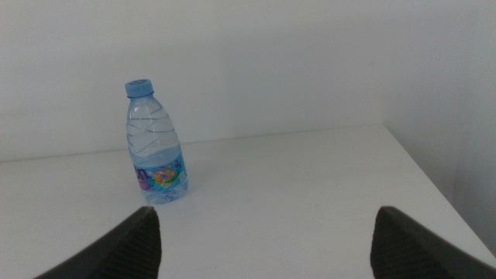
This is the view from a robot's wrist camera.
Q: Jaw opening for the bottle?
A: 6.3 centimetres.
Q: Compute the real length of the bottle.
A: 16.5 centimetres.
